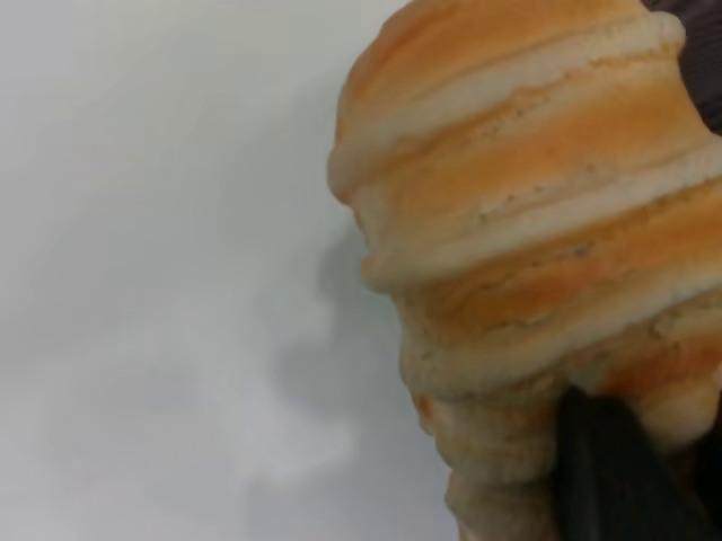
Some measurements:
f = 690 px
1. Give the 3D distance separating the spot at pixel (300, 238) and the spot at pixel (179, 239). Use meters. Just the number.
0.049
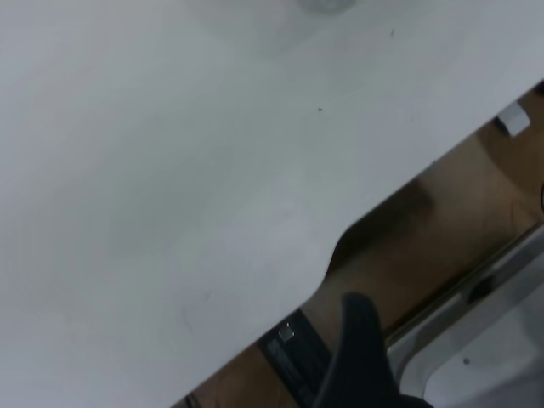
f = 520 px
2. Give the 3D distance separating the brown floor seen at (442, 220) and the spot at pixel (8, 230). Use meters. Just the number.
0.488
